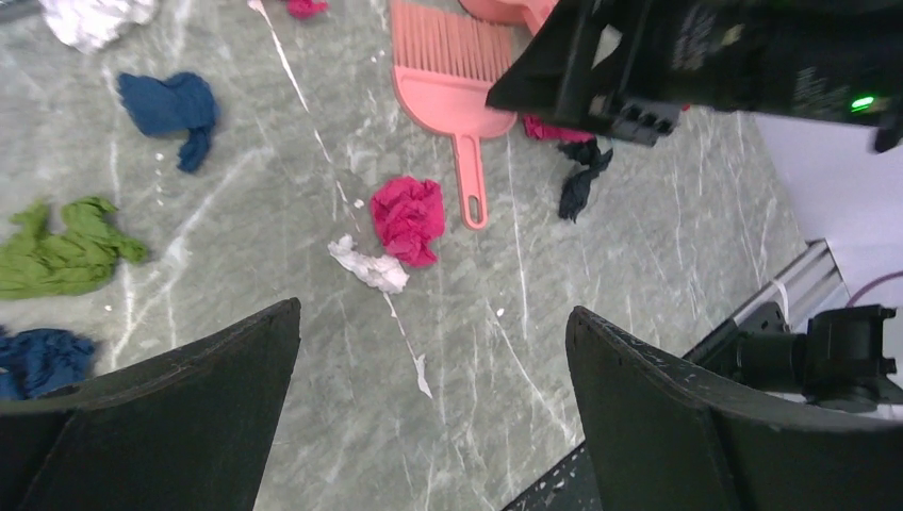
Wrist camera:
In this image, is the white scrap @ [380, 274] less than 35 centimeters from the tips of the fingers? yes
In this image, is the pink brush @ [449, 48] less than 20 centimeters from the tips of the fingers? no
In this image, is the handle @ [472, 185] less than 20 centimeters from the tips of the fingers? no
